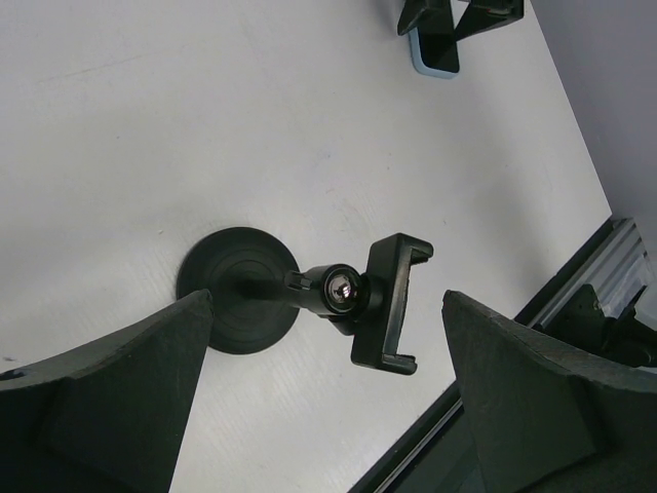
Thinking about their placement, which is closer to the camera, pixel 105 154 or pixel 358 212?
pixel 105 154

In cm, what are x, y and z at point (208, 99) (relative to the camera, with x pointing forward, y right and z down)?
(36.3, -11.1, -13.9)

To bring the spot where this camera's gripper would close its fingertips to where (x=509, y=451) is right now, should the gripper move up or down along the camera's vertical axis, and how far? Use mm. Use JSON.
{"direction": "down", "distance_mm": 29}

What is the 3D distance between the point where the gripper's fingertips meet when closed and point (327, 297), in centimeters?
5.7

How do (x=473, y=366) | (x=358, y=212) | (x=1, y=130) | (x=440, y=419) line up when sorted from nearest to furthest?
(x=473, y=366) < (x=1, y=130) < (x=358, y=212) < (x=440, y=419)

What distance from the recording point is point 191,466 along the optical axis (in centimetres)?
32.8

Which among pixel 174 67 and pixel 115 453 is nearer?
pixel 115 453

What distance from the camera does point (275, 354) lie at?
372mm

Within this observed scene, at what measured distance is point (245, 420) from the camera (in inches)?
13.89

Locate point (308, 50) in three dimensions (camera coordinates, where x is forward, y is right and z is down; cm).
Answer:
(41.9, -2.4, -21.1)

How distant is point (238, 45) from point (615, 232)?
695 millimetres

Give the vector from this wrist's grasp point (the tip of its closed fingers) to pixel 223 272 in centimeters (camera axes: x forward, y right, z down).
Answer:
(19.2, -9.0, 0.0)

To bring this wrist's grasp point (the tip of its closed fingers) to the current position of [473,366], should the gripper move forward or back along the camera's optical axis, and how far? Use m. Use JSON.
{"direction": "back", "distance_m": 0.033}

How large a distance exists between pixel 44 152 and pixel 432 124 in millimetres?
404

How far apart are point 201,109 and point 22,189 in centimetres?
15.3

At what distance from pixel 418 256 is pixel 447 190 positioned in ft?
1.013

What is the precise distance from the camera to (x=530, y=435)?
0.084 meters

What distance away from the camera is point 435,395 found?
1.514 feet

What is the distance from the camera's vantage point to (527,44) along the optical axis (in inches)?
24.27

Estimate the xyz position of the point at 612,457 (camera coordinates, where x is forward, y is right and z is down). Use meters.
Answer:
(0.062, 0.043, 0.032)

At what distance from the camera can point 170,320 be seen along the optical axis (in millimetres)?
113

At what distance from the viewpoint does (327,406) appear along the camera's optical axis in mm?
394

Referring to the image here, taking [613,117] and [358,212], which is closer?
[358,212]

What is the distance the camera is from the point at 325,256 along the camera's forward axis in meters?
0.407

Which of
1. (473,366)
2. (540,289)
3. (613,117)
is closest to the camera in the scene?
(473,366)

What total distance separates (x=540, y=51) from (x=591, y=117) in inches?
6.16

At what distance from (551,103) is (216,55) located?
0.532 metres
